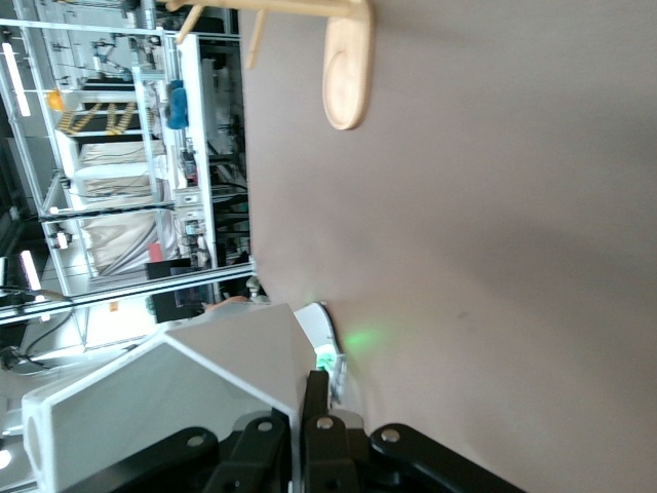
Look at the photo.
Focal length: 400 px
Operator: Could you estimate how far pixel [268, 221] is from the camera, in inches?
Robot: It's roughly 52.0 inches from the lens.
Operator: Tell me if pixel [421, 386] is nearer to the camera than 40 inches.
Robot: Yes
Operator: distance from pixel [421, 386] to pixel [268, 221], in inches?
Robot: 32.5 inches or so.
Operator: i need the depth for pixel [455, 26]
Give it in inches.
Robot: It's about 18.1 inches away.
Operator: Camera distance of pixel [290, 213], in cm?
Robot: 110.9 centimeters.
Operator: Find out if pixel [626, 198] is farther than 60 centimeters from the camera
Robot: No
